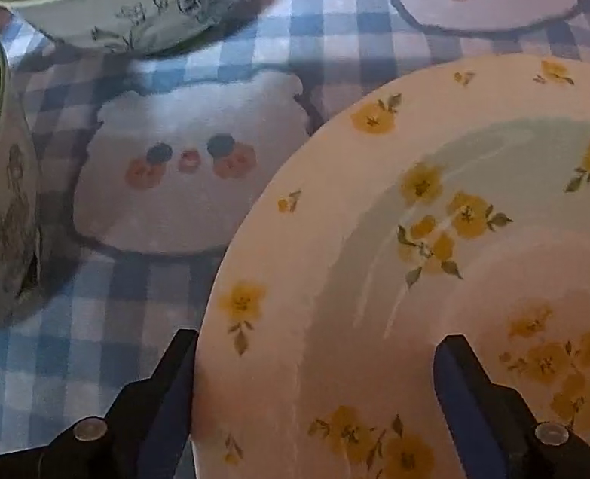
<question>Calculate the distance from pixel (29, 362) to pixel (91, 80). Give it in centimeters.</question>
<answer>approximately 12.5 cm</answer>
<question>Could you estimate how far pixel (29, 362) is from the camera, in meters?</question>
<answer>approximately 0.145 m</answer>
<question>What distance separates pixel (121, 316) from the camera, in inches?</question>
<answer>approximately 5.9 in</answer>
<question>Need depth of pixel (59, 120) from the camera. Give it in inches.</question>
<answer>approximately 7.2 in</answer>
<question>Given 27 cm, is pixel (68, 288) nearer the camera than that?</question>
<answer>yes</answer>
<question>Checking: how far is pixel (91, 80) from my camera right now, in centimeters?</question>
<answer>approximately 19.0 cm</answer>
